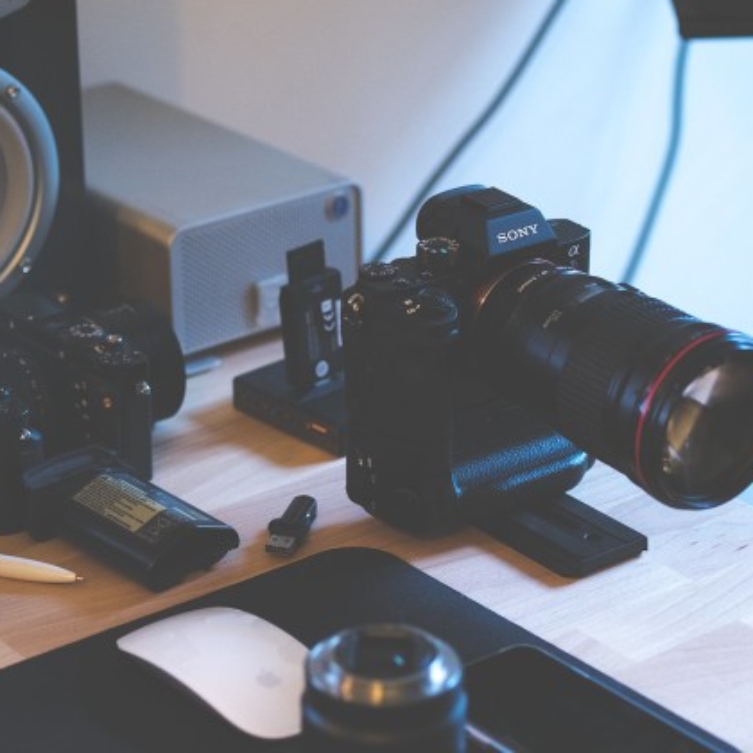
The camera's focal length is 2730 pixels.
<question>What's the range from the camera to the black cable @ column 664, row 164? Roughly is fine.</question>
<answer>187 cm</answer>
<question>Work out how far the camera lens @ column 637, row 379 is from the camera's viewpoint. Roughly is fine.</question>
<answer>118 cm</answer>
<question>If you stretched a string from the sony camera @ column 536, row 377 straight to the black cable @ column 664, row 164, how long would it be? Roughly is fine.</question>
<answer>67 cm</answer>
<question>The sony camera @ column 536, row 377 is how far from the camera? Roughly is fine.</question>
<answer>124 cm</answer>
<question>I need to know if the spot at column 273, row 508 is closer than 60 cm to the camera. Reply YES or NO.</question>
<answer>NO</answer>
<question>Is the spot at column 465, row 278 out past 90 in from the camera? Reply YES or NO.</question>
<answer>NO</answer>
